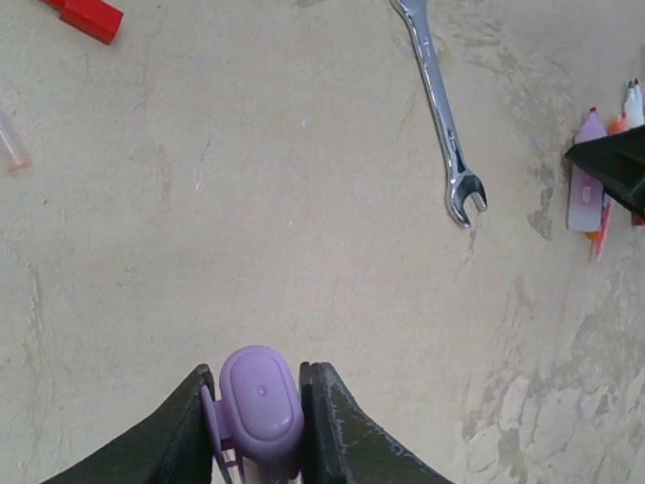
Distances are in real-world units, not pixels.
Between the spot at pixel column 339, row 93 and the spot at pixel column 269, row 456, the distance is 27.4 cm.
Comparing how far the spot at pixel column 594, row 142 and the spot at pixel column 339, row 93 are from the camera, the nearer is the spot at pixel column 339, row 93.
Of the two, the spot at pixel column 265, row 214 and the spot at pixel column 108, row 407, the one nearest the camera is the spot at pixel column 108, row 407.
